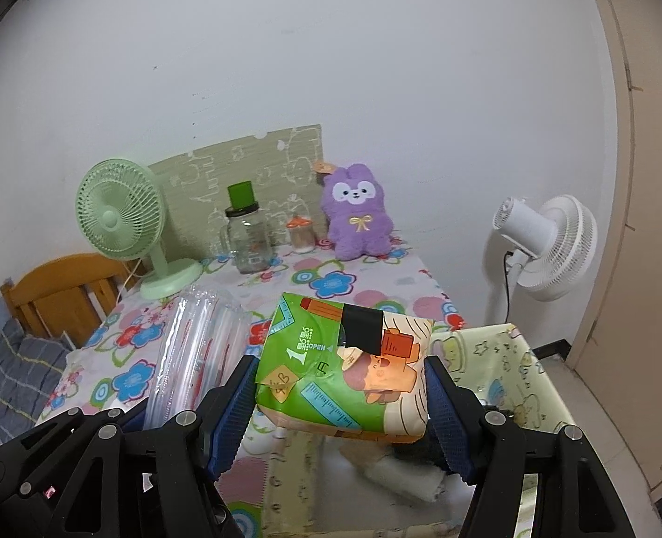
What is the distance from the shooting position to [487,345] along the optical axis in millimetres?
215

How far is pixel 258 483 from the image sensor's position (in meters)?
0.203

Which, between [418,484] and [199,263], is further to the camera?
[199,263]

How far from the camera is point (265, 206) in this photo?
2.240ft

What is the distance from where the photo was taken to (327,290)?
0.492m

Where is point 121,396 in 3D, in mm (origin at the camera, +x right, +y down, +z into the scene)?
(-307, 178, 304)

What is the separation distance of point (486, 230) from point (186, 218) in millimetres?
825

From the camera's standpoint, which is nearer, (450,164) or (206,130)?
(206,130)

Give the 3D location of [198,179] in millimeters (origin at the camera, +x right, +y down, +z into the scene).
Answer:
(-328, -226, 636)

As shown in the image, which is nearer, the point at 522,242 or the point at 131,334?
the point at 131,334

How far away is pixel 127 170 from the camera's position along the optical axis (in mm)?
410

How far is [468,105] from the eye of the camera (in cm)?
58.9

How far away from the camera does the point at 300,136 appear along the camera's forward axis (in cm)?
61.5

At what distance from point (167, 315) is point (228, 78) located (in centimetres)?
54.0

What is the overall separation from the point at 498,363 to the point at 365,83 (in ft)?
2.053

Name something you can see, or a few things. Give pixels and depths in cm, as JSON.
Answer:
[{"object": "tissue pack", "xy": [343, 369], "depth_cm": 10.5}, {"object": "open fabric bin", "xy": [525, 364], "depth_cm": 17.8}]

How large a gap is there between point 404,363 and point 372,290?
1.231 feet

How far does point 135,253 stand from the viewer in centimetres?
49.8
